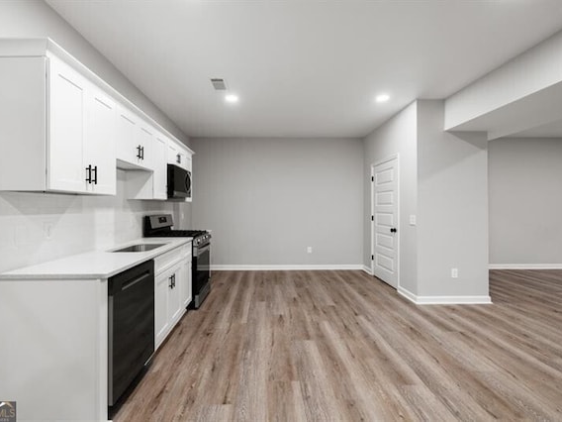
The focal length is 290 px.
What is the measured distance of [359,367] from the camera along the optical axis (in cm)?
241

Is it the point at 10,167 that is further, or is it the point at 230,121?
the point at 230,121

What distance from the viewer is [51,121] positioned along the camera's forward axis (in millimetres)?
1703

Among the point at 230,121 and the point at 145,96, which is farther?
the point at 230,121

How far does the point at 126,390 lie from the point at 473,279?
169 inches

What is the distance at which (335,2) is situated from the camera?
213cm

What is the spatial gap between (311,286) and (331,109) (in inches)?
112

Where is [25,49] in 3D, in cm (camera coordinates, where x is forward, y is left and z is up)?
(163, 147, 93)

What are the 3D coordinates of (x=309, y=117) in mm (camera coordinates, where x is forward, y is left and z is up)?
(4792, -451, 1528)

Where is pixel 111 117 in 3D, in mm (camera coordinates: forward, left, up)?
(2405, 1429, 786)

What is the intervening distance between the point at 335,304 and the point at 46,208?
3358mm

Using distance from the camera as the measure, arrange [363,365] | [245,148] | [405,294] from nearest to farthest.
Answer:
[363,365] → [405,294] → [245,148]

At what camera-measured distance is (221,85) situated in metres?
3.48

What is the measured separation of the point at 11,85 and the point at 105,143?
0.70 meters

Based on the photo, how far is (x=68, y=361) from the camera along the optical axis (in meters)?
1.64

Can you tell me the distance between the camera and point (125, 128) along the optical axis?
2680 mm

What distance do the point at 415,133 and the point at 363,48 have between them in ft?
5.93

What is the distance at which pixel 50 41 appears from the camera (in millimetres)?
1643

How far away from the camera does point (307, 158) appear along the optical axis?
620cm

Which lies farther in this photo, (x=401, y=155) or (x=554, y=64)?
(x=401, y=155)

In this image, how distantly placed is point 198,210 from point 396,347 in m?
4.51

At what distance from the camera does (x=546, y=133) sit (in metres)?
5.98

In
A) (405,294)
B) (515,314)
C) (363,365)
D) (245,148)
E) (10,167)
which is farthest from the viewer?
(245,148)
